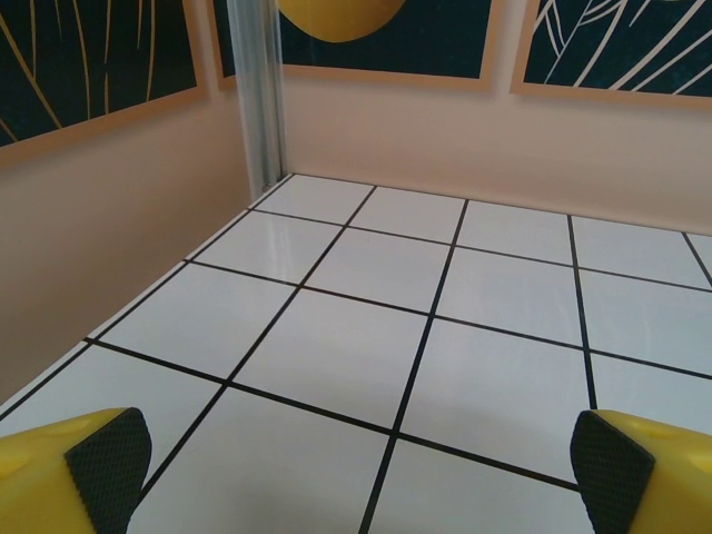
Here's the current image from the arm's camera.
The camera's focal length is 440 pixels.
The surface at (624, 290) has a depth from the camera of 0.33m.
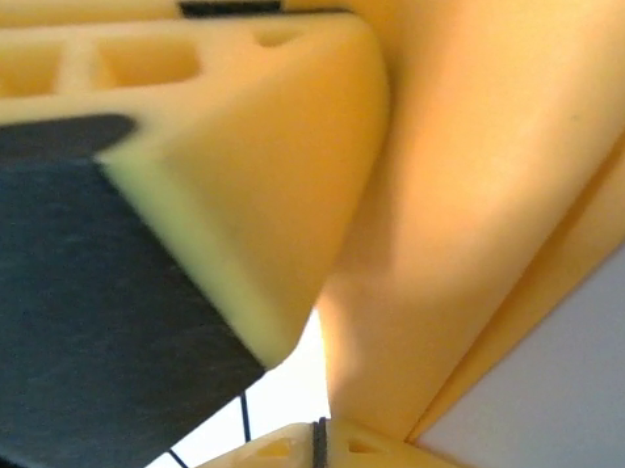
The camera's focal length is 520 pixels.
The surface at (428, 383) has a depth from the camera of 0.07m.
